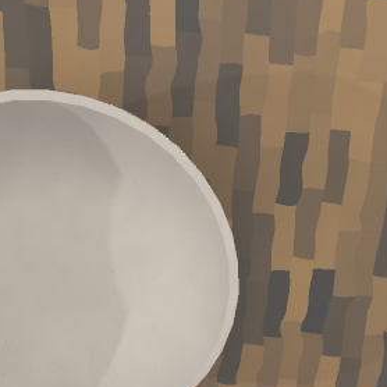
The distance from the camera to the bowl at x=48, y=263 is 9.1 inches.
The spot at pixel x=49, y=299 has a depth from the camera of 9.3 inches.
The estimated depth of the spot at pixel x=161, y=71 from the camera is 8.5 inches.
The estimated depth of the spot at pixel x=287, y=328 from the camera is 9.4 inches.
